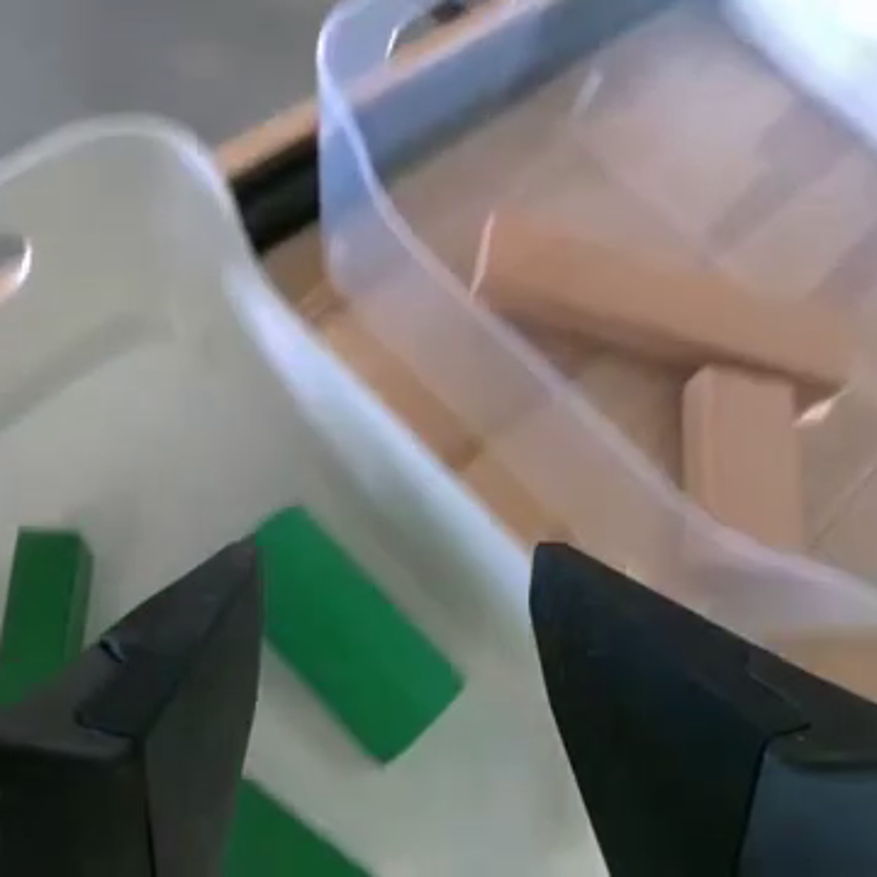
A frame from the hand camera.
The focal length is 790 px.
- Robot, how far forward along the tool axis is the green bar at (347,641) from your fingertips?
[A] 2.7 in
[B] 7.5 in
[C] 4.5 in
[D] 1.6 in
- A
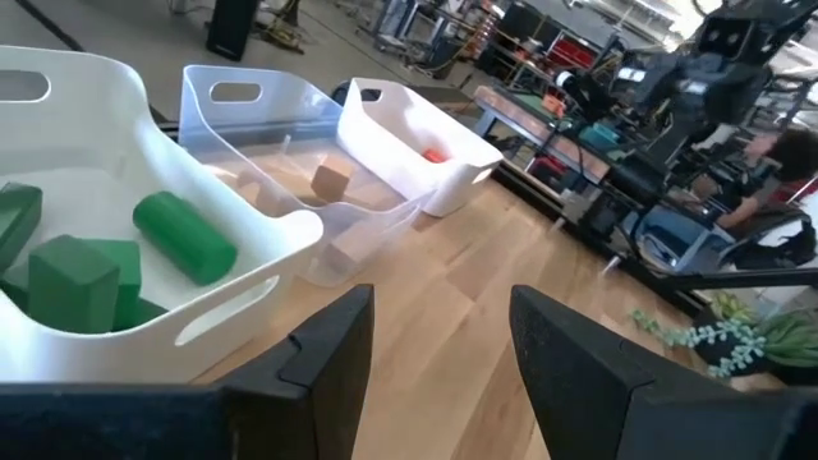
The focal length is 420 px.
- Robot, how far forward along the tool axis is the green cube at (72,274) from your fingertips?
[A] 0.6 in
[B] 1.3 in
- B
